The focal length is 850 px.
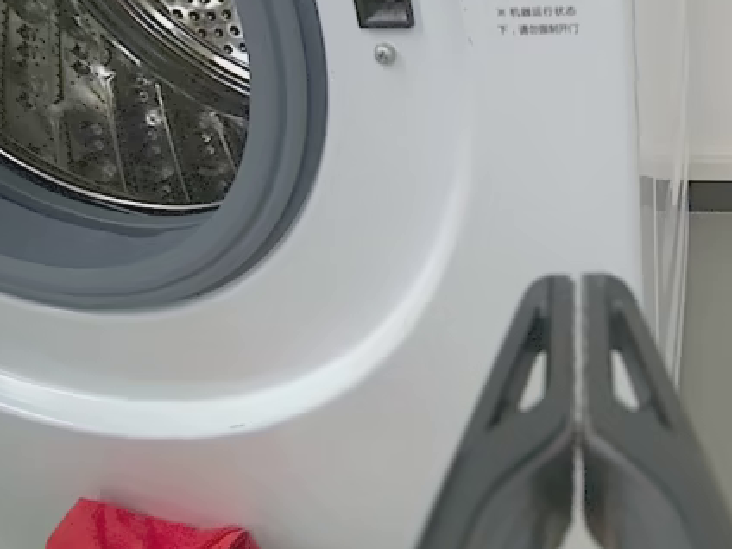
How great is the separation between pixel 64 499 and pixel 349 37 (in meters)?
0.412

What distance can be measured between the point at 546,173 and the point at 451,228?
0.055m

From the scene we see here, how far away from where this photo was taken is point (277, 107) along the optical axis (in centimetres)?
38.1

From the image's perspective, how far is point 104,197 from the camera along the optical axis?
23.08 inches

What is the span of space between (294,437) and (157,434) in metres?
0.091

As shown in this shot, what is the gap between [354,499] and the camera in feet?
1.695

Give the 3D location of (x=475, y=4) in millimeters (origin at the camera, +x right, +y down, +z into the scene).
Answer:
(39, -98, 301)

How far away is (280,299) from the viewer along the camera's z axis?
463mm

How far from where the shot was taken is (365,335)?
453 mm

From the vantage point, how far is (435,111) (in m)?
0.355

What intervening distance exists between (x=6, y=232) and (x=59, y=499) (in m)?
0.196

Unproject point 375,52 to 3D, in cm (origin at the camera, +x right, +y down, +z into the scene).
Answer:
(0.4, -9.1, 34.9)

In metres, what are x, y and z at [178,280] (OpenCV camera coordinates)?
(-0.094, 0.002, 0.472)

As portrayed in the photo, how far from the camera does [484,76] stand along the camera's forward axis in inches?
12.48

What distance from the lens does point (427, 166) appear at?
1.228ft

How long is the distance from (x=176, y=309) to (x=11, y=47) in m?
0.406

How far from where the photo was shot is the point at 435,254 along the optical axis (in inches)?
15.28

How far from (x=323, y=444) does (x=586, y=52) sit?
280 millimetres
